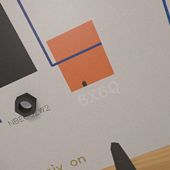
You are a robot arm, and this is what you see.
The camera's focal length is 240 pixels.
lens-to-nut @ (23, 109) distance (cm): 19.3
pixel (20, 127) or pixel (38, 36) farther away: pixel (20, 127)
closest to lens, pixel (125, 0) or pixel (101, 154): pixel (125, 0)
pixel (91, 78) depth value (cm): 19.1
